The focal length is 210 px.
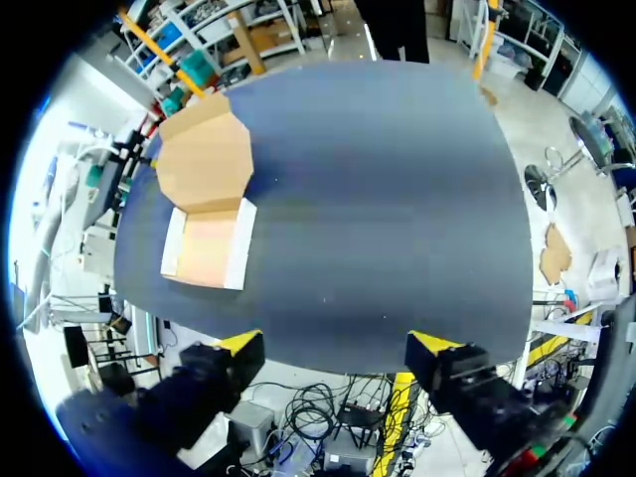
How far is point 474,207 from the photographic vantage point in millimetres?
267

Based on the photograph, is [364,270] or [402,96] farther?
[402,96]

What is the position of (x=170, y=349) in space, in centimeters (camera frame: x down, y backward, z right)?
(79.8, -122.8, -137.2)

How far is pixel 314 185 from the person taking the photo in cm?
32.3

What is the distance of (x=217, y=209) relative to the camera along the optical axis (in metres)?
0.34

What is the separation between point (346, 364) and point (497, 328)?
0.784 feet

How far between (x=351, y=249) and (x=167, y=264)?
1.214 ft

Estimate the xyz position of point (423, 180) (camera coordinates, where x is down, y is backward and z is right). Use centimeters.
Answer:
(-11.7, -29.0, 14.4)

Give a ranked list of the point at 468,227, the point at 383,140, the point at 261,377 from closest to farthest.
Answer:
the point at 468,227 → the point at 383,140 → the point at 261,377

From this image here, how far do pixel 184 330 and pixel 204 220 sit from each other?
138.1 centimetres

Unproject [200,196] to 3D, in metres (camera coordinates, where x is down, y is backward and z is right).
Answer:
(-0.105, -0.307, -0.236)

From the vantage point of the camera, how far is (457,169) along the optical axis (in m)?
0.28

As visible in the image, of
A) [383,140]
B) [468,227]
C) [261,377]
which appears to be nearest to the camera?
[468,227]

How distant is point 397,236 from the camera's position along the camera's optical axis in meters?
0.28

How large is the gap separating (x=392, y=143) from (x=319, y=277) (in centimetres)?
25.5

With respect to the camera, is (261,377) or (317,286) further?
(261,377)

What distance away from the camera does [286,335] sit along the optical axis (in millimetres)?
290

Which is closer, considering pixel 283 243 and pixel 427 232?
pixel 427 232

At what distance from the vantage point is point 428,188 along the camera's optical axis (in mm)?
287

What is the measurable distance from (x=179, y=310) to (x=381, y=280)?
1.327 feet

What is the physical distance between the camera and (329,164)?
32.5cm

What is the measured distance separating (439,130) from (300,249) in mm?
334

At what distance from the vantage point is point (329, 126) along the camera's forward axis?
34.2 cm
